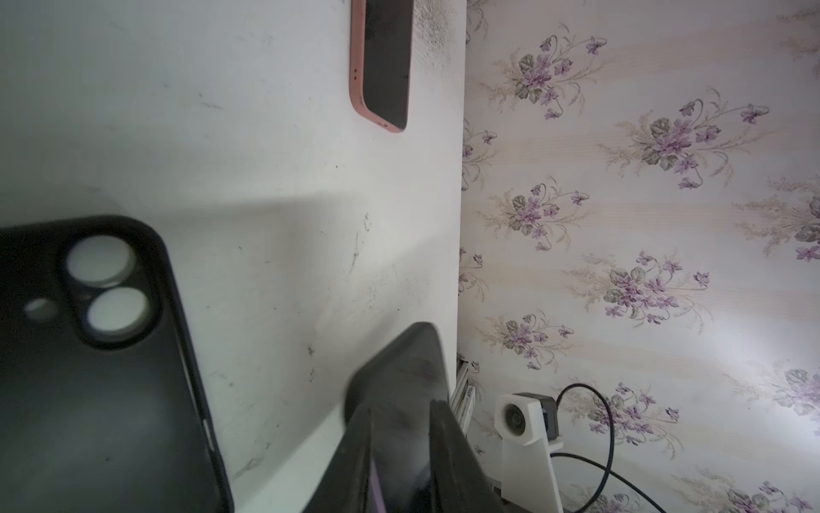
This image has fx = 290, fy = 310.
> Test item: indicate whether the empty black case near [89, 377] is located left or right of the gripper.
Left.
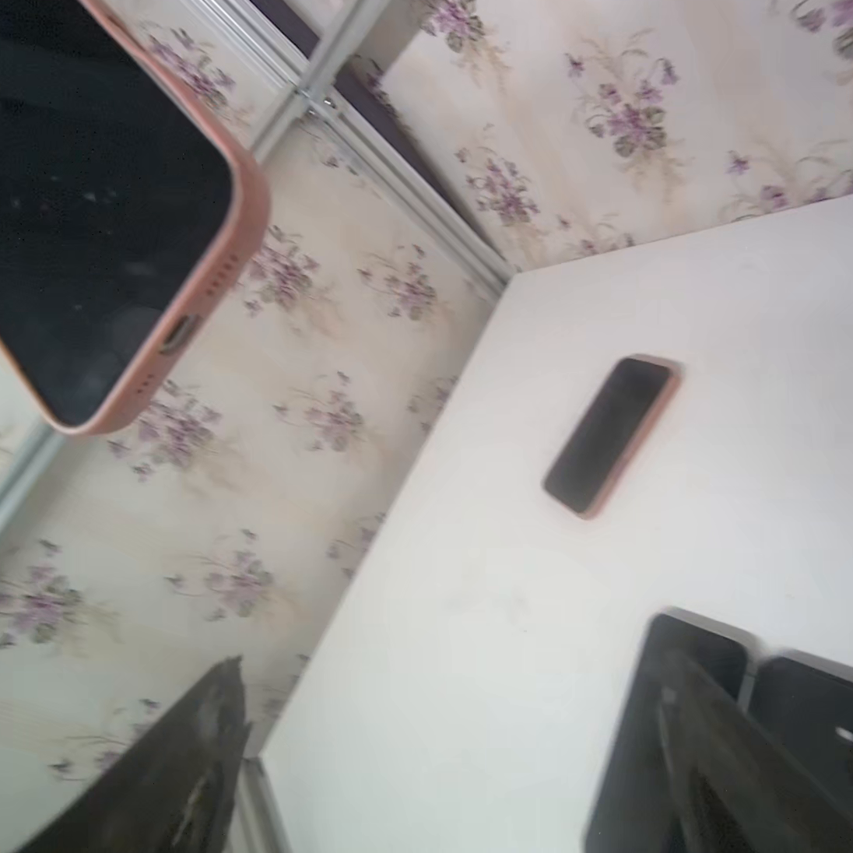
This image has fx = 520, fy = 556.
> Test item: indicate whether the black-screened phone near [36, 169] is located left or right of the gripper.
Left.
